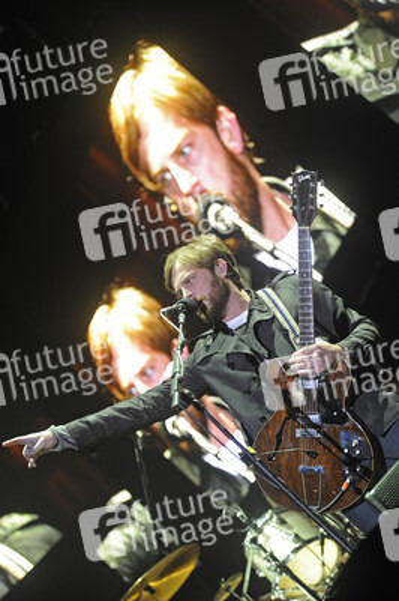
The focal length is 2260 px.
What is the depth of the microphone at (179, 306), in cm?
685.0
